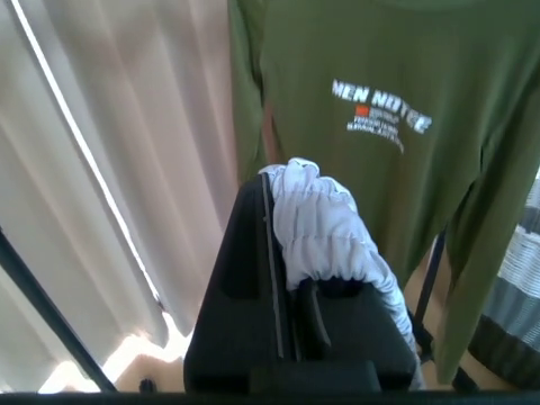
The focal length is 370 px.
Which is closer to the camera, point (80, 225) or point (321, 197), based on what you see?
point (321, 197)

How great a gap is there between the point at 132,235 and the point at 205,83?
363 mm

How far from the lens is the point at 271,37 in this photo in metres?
0.51

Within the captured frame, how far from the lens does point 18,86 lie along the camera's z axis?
1.782 feet

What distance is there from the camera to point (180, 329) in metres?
1.06

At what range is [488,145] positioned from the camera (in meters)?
0.41

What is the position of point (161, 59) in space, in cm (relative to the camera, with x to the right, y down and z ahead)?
(-18.6, -24.4, 61.2)

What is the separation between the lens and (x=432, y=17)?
364 millimetres

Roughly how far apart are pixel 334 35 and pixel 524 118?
226mm

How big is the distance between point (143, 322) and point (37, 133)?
0.60m

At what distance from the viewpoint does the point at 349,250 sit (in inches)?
3.40

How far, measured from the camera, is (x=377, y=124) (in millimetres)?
483

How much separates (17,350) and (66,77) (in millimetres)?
724

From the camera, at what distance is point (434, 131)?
42.3cm

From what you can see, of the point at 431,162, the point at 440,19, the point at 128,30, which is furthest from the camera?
the point at 128,30

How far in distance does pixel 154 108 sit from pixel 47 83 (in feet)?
0.59

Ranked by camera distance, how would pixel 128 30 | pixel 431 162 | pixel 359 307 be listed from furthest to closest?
pixel 128 30 → pixel 431 162 → pixel 359 307

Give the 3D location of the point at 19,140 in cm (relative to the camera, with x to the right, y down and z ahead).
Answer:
(-43.8, -10.9, 61.0)

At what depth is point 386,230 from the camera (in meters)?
0.56

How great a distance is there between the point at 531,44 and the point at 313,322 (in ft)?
1.25

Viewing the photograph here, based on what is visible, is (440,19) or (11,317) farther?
(11,317)

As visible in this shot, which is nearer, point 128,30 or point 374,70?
point 374,70

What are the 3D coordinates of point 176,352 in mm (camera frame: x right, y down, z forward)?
(-278, 442, 1056)
